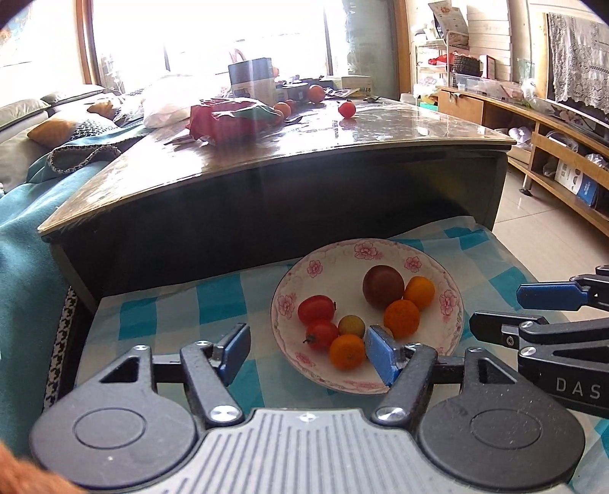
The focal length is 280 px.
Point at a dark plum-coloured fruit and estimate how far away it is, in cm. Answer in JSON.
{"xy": [382, 286], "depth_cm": 25.2}
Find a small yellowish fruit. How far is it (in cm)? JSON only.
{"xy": [351, 326], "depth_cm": 23.7}
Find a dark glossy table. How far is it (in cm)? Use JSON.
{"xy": [380, 152], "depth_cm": 26.9}
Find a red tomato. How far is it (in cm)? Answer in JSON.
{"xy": [347, 109], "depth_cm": 37.7}
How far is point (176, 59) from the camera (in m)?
1.794
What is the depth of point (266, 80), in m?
0.471
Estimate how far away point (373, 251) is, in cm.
30.7
